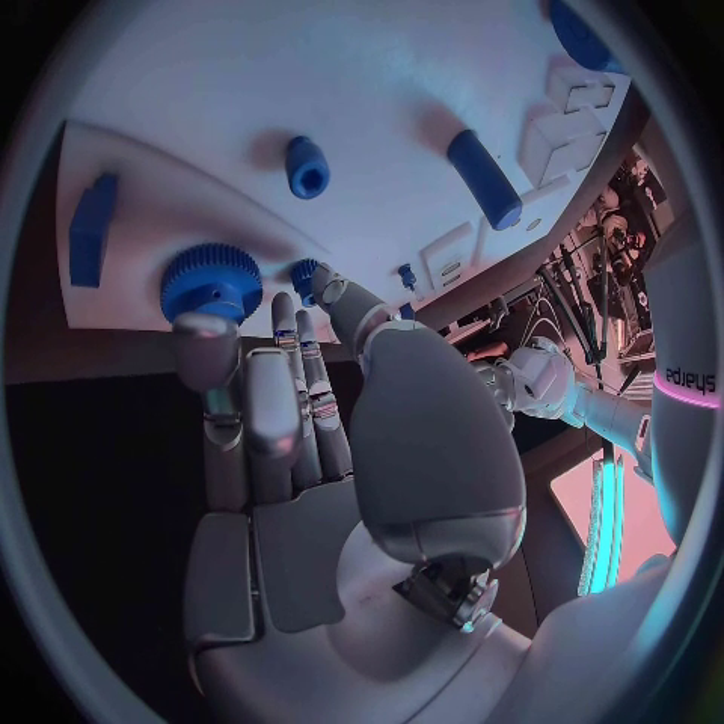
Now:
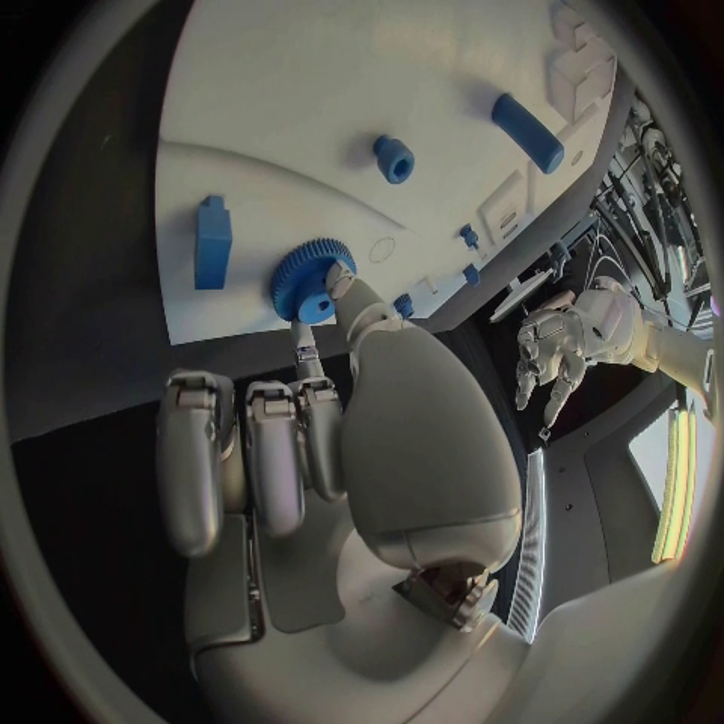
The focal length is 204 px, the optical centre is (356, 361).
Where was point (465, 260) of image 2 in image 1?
[401, 298]
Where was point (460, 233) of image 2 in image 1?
[398, 271]
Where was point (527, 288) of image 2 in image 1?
[463, 333]
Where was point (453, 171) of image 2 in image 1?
[392, 201]
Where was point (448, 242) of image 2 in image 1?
[384, 277]
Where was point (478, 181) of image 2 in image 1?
[423, 221]
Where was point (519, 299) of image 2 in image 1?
[455, 341]
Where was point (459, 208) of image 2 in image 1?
[396, 244]
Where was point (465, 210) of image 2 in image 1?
[403, 248]
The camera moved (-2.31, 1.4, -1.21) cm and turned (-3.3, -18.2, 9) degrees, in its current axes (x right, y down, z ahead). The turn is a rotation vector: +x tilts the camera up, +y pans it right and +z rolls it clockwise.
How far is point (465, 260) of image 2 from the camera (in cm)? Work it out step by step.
Match in image 1: (401, 298)
Lens distortion: too large to triangulate
Depth by eye ~ 23.5 cm
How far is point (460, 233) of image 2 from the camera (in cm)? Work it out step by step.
Match in image 1: (398, 271)
Lens distortion: too large to triangulate
Depth by eye ~ 17.1 cm
